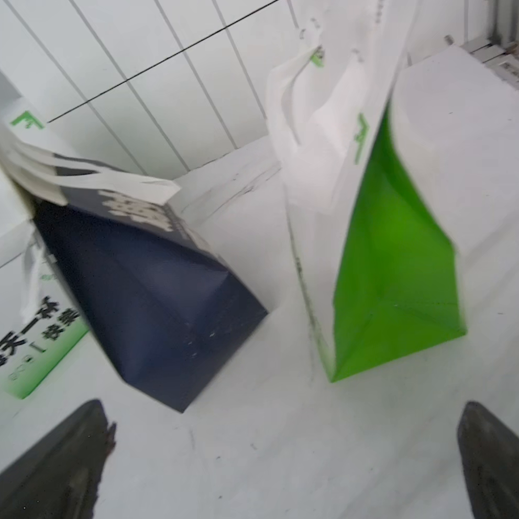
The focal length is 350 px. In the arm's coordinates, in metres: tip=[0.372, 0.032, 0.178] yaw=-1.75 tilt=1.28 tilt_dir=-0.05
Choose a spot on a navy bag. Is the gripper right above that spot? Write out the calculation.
Navy bag: at (169, 312)
Spot straight below the gripper: (392, 514)
Gap right in the picture ≈ -0.111 m
Gap up in the picture ≈ 0.093 m
Picture right, in the arm's axes = (cos(yaw), sin(yaw)) = (cos(-1.75), sin(-1.75)) = (-0.178, -0.984)
Picture up, in the arm's axes = (-sin(yaw), cos(yaw)) = (0.984, -0.178)
Move = gap right * picture right + gap up * picture up = -0.111 * (-0.178, -0.984) + 0.093 * (0.984, -0.178) = (0.111, 0.093) m
Goal = tip + move = (0.372, 0.032) + (0.111, 0.093) = (0.483, 0.125) m
Distance to move = sqrt(0.111^2 + 0.093^2) = 0.145 m
Lined up (within 0.02 m)? 0.145 >= 0.02, so no
